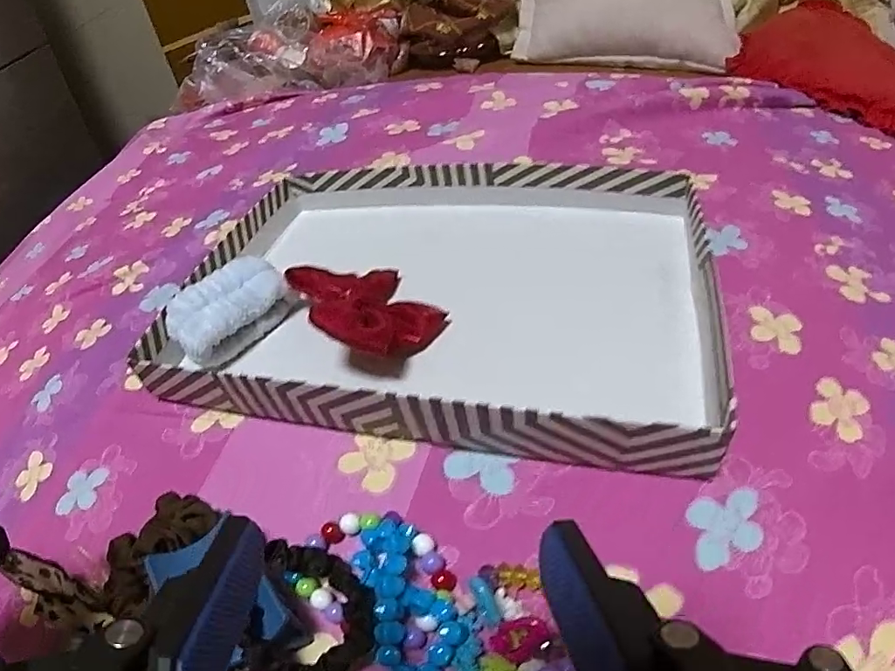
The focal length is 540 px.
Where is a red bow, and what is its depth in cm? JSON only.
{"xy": [354, 309], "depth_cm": 28.8}
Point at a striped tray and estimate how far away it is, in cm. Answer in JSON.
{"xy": [645, 447], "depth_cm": 20.1}
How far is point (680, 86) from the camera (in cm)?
44.9
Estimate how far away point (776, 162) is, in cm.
37.2
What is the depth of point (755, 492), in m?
0.194
